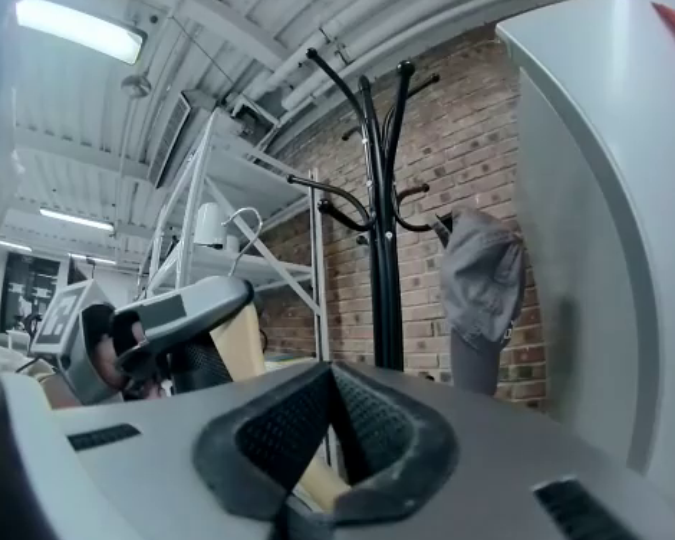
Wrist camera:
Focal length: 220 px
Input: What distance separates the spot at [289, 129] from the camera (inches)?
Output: approximately 65.3 in
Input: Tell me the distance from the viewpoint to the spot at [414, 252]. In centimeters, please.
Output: approximately 87.9 cm
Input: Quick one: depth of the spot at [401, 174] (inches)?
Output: approximately 37.4 in
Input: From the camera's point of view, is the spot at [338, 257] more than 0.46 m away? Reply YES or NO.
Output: YES
